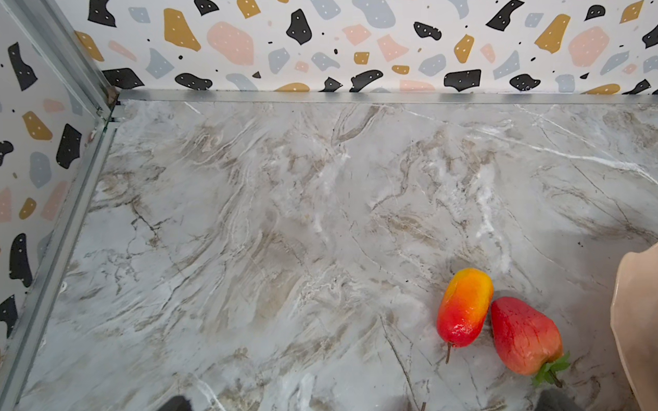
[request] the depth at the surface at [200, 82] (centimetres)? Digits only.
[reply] 54.3
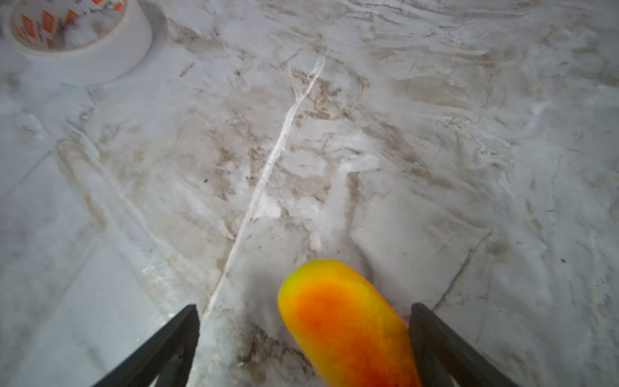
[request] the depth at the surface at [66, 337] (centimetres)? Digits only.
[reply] 12.0
